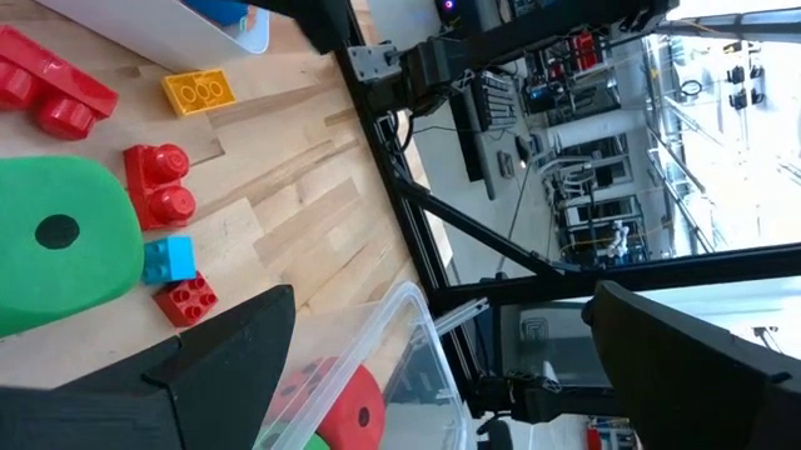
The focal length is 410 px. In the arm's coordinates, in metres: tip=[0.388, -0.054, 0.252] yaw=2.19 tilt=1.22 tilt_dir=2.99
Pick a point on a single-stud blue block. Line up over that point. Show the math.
Single-stud blue block: at (168, 251)
Spot straight below the gripper: (4, 347)
Gap right in the image ≈ 0.060 m
Gap up in the image ≈ 0.070 m
Image right, in the arm's axes = (cos(yaw), sin(yaw)) = (cos(2.19), sin(2.19)) = (-0.580, 0.814)
Image up, in the arm's axes = (-sin(yaw), cos(yaw)) = (-0.814, -0.580)
Move = gap right · image right + gap up · image up = 0.060 · (-0.580, 0.814) + 0.070 · (-0.814, -0.580) = (-0.092, 0.008) m
Target = tip + move = (0.388, -0.054) + (-0.092, 0.008) = (0.296, -0.046) m
Length of the move = √((-0.092)² + 0.008²) = 0.092 m
Lined up before moving (within 0.02 m)? 0.092 ≥ 0.02, so no
